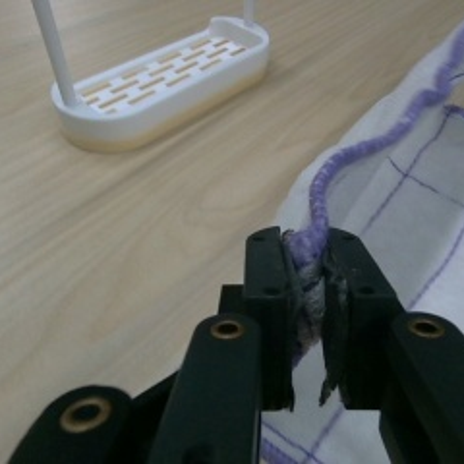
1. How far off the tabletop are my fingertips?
The tips are 78 millimeters up.
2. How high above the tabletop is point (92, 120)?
It's 24 millimeters up.
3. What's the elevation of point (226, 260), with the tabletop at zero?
Its height is 0 millimeters.
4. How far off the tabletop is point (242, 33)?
It's 22 millimeters up.
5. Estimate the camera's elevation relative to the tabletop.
It's 169 millimeters up.
